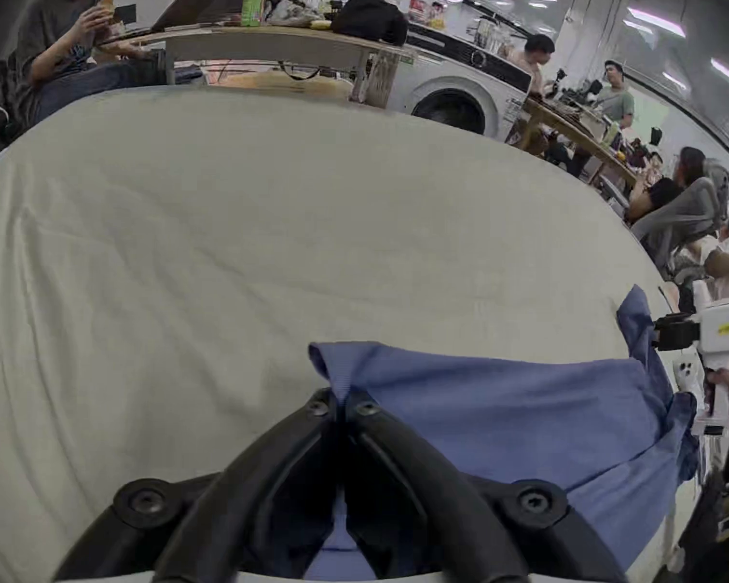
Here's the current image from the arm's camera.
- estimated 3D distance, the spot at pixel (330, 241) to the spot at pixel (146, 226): 182mm
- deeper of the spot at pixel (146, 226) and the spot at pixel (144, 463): The spot at pixel (146, 226)
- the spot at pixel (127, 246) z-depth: 181mm
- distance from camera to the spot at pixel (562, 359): 244mm
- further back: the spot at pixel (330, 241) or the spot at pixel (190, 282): The spot at pixel (330, 241)
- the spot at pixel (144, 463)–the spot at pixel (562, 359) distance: 366mm
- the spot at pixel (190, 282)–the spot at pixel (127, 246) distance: 82mm
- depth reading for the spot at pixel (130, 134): 289mm
